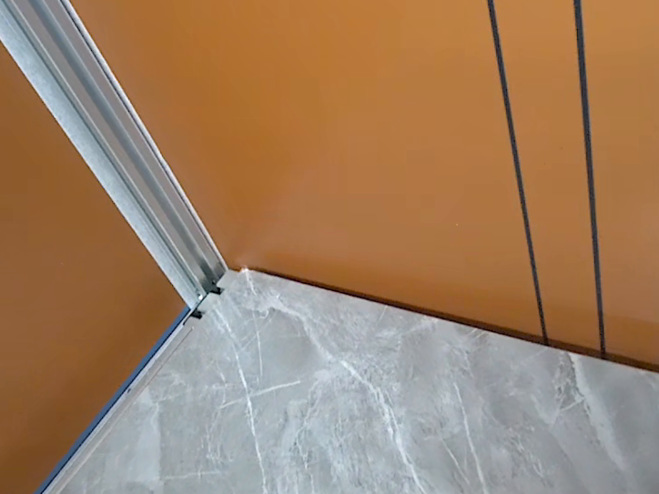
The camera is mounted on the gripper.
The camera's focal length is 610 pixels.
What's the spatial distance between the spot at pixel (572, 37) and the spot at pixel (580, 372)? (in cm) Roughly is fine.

18 centimeters

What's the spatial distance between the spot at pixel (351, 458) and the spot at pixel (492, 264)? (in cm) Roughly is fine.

15 centimeters

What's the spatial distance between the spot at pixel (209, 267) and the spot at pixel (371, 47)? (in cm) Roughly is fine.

32 centimeters

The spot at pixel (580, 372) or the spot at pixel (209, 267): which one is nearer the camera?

the spot at pixel (580, 372)

